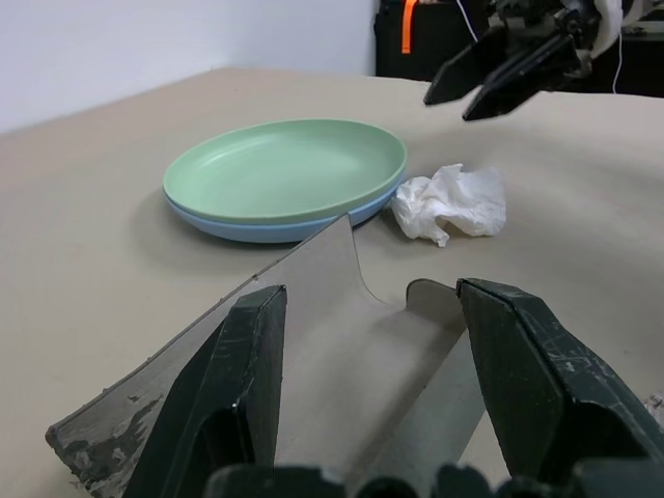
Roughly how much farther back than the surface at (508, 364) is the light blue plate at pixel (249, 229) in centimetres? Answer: approximately 19.0 cm
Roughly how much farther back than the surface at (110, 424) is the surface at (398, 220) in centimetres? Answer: approximately 17.1 cm
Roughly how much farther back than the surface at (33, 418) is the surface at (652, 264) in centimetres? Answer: approximately 6.3 cm
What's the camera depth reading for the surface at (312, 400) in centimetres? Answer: approximately 18.4 cm
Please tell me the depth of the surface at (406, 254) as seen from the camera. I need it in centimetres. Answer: approximately 27.4 cm
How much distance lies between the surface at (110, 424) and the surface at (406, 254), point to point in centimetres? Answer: approximately 20.1 cm
